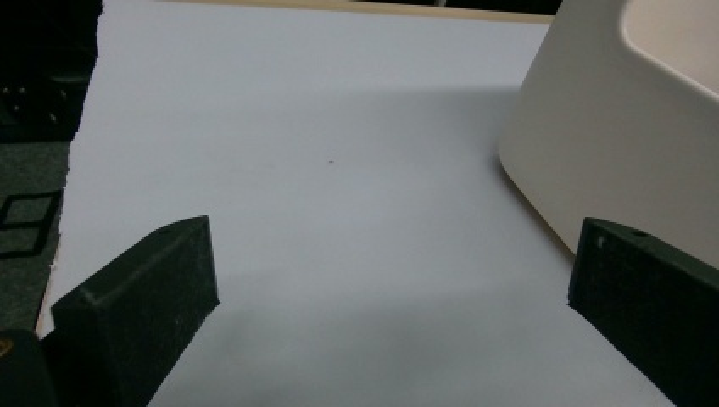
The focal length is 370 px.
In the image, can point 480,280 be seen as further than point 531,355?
Yes

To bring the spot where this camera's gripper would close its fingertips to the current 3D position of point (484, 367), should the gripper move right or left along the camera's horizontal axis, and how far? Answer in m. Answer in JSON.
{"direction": "right", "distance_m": 0.036}

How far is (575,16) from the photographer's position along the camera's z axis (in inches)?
5.91

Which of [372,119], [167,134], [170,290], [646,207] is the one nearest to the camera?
[170,290]

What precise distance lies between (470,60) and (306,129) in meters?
0.18

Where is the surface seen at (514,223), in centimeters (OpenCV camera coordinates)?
(8.0, 1.0, 19.0)

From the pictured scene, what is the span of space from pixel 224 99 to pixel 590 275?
21.0 centimetres

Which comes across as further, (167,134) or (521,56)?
(521,56)

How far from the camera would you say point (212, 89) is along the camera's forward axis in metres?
0.23

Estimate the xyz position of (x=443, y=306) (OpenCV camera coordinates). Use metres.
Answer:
(0.034, 0.042, 0.150)

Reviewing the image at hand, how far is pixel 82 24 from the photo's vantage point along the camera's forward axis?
1050 mm

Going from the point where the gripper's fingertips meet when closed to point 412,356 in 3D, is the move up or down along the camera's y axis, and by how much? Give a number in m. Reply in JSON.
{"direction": "down", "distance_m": 0.048}

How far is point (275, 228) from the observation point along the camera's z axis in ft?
0.54

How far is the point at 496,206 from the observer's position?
0.645ft

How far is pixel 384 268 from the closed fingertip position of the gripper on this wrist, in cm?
4.9

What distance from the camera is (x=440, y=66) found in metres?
0.30

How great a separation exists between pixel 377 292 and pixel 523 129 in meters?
0.11

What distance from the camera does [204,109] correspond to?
215 millimetres

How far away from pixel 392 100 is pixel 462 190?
0.290ft

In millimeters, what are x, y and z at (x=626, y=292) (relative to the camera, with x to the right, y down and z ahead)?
(61, 20, 83)

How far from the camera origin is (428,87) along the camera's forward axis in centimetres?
27.4

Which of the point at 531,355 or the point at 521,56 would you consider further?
the point at 521,56

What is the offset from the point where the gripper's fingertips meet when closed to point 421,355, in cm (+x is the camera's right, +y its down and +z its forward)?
(1.3, 4.8, 2.2)

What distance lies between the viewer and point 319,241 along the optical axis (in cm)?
16.3

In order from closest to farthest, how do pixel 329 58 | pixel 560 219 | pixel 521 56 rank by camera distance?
pixel 560 219 → pixel 329 58 → pixel 521 56

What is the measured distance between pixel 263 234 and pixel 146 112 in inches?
4.33

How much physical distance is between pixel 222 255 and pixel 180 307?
82 millimetres
